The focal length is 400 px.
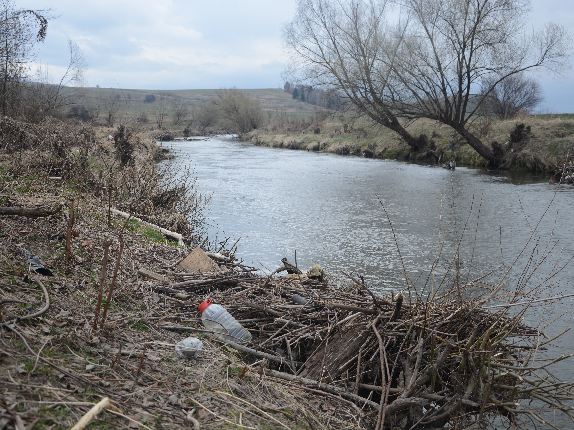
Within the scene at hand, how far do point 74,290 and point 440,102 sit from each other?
75.9 feet

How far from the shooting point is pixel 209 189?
45.7ft

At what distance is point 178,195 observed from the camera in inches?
369

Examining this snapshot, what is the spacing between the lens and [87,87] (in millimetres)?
28606

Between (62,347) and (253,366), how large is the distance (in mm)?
1434

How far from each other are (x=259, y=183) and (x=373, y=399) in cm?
1312

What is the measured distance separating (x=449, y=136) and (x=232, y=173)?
15178 mm

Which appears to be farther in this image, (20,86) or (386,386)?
(20,86)

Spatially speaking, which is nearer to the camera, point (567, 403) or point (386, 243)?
point (567, 403)

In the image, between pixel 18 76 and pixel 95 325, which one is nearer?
pixel 95 325

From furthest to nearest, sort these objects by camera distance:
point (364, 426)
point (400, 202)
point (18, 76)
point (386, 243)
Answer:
1. point (18, 76)
2. point (400, 202)
3. point (386, 243)
4. point (364, 426)

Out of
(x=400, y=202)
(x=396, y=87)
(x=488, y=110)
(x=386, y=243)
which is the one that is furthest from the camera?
(x=488, y=110)

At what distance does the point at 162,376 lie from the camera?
2725 millimetres

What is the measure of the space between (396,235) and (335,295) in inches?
210

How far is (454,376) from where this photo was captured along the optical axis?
3190mm

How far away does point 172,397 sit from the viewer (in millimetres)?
2489

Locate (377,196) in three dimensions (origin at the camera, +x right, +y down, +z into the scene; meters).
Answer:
(1.65, -0.33, 7.33)

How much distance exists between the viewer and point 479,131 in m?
24.1

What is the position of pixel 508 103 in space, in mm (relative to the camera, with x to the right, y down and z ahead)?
(23028, -11567, 41823)

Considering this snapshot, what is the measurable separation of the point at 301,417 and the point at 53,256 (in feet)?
9.65

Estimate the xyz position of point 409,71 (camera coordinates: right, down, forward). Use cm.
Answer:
(660, -773, 2173)

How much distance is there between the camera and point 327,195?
14272 mm

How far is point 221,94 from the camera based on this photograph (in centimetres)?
5891
